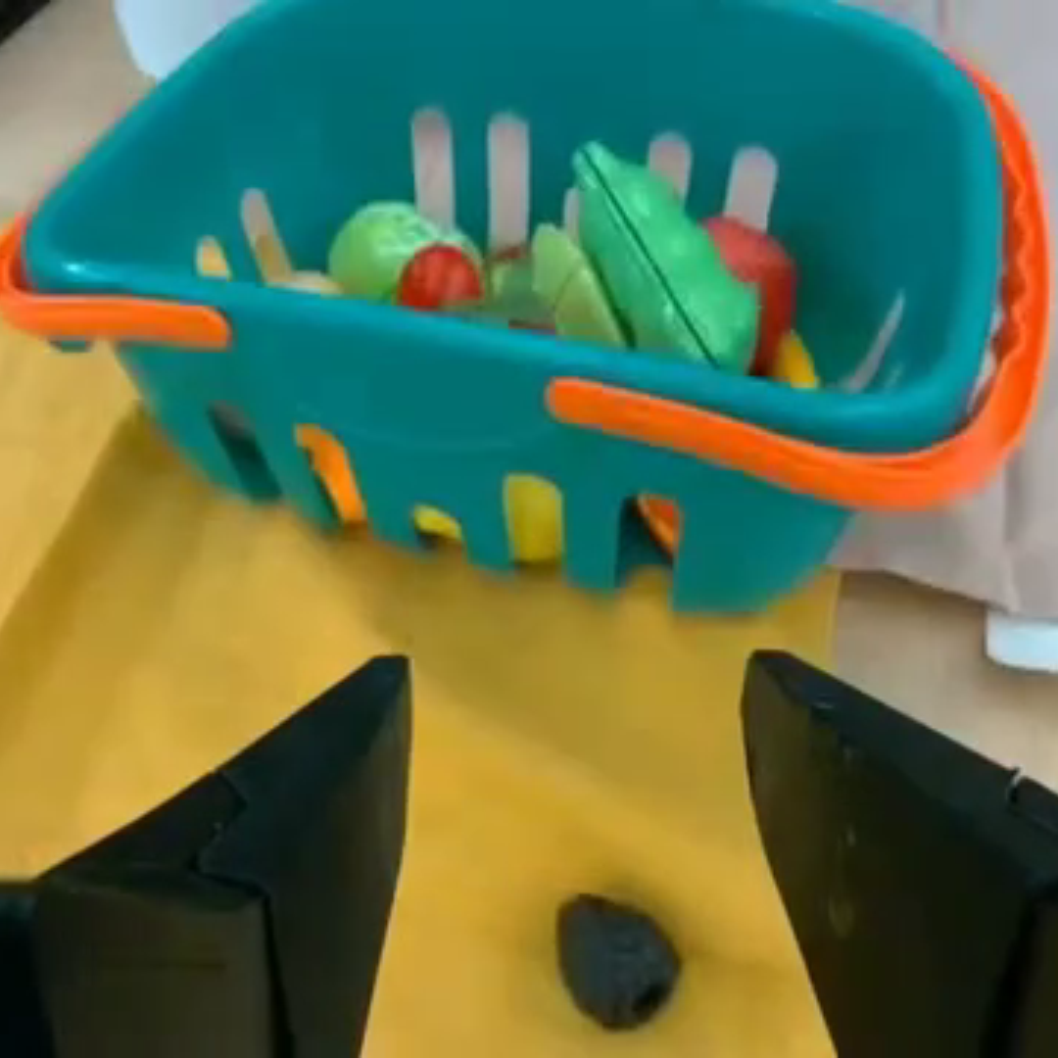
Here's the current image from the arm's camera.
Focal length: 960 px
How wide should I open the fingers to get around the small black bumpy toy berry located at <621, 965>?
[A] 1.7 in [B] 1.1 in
[B]
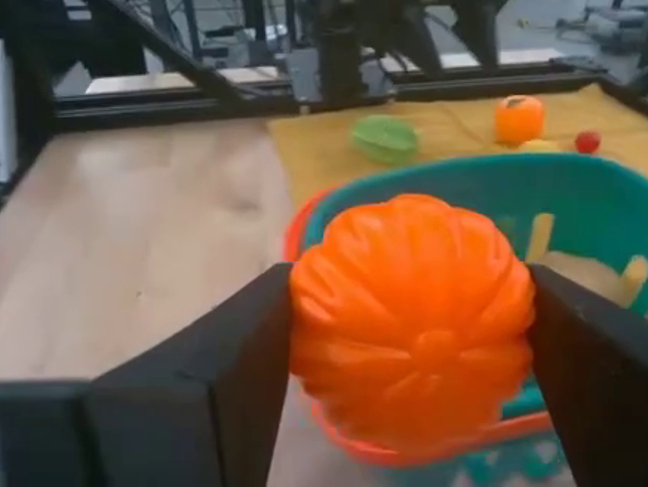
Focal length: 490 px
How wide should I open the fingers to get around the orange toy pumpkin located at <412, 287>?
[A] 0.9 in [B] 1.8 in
[B]
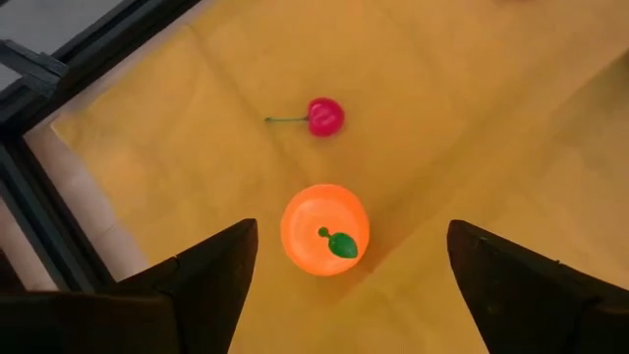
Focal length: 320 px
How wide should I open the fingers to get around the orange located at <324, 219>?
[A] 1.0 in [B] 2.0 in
[B]
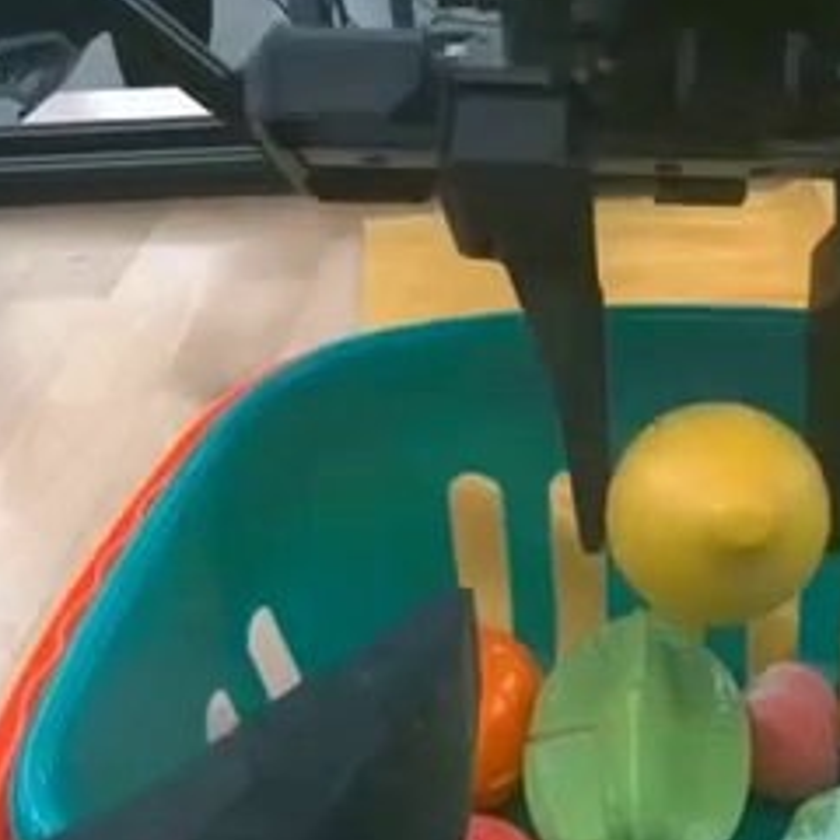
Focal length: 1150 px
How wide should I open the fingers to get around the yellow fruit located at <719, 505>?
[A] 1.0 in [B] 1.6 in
[B]
